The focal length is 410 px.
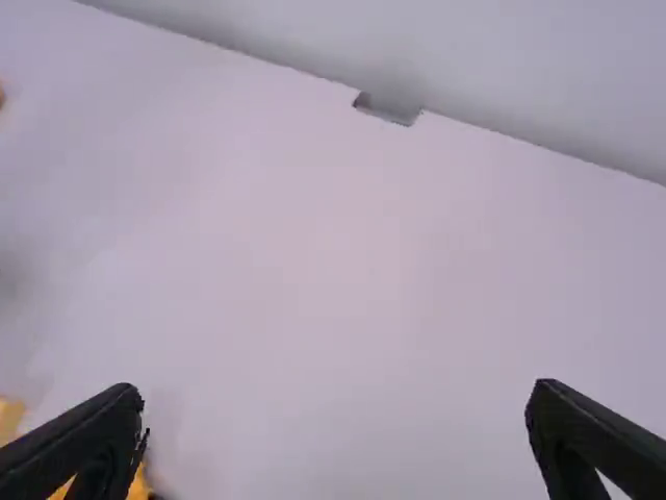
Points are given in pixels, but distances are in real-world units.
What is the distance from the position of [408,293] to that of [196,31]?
42.7 cm

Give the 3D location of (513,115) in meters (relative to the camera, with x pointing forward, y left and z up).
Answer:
(0.399, -0.176, 0.138)

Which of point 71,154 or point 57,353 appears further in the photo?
point 71,154

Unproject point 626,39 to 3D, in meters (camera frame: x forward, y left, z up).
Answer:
(0.313, -0.226, 0.167)

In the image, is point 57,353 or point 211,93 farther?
point 211,93

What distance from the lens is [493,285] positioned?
306mm

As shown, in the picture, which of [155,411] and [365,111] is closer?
[155,411]

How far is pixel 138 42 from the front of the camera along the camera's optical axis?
474mm

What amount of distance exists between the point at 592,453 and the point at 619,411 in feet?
0.78

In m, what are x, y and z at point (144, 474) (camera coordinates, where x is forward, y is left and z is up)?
(0.237, 0.112, -0.129)

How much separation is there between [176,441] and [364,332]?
0.14 m

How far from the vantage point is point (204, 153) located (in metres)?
0.38

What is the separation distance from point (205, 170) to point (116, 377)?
0.615ft

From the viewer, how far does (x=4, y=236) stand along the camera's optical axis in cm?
32.6

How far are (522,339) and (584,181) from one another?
17.4 centimetres

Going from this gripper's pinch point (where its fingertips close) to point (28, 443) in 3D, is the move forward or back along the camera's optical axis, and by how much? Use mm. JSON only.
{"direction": "back", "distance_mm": 30}

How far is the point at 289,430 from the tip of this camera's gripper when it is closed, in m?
0.17

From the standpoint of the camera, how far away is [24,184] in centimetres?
35.5

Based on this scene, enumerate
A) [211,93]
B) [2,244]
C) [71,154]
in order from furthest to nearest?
[211,93]
[71,154]
[2,244]

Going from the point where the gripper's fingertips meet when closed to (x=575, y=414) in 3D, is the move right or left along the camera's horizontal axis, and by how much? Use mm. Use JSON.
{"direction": "right", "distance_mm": 45}

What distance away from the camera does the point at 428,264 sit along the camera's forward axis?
31.5 centimetres

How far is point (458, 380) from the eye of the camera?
26.8cm

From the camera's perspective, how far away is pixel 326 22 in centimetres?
41.5

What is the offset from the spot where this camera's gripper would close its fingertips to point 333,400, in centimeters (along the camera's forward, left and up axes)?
(16.6, 0.1, -5.8)

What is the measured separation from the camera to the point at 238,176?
36.1cm

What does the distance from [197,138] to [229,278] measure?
0.16 m

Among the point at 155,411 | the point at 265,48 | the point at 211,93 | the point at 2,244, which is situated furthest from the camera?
the point at 265,48
